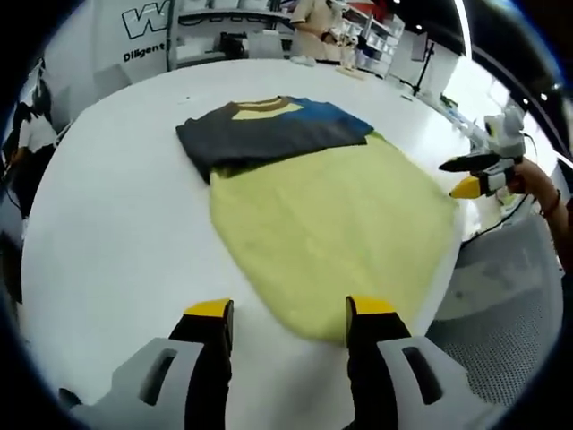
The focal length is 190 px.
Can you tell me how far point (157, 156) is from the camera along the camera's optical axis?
210 millimetres

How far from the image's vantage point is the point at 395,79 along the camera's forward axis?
1.398m

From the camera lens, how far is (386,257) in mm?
175

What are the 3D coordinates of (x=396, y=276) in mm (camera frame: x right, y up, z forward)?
(106, -62, 163)

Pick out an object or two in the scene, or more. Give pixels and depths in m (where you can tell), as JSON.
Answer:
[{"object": "garment", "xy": [322, 206], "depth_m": 0.200}, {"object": "white worktop", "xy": [116, 224]}]

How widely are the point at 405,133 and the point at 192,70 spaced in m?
0.856

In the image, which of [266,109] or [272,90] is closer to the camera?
[266,109]

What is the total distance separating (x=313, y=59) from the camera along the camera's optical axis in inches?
31.93

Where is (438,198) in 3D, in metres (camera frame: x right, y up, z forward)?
(0.261, 0.029, 0.262)

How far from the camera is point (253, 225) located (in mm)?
172

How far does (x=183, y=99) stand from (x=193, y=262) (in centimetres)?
40.6

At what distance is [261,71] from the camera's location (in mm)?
576

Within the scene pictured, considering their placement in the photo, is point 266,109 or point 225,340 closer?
point 225,340

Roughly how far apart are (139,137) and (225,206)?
0.246 meters

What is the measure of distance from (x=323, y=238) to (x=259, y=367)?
0.126 meters

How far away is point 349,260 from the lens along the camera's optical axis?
167mm

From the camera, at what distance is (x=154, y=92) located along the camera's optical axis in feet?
1.247
